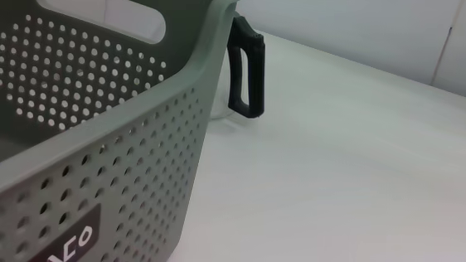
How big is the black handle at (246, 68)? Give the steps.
Real size ~ 10.6 cm
Edges: (246, 19), (246, 116)
Apparent size = 116 - 19 = 97 px
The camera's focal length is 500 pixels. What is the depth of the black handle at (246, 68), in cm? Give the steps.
Depth = focal length * real size / apparent size = 500 * 10.6 / 97 = 54.6 cm
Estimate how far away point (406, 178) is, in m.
0.540
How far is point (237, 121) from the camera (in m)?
0.578
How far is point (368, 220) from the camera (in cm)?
45.1
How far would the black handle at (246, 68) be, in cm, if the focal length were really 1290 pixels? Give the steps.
Depth = focal length * real size / apparent size = 1290 * 10.6 / 97 = 141.0 cm
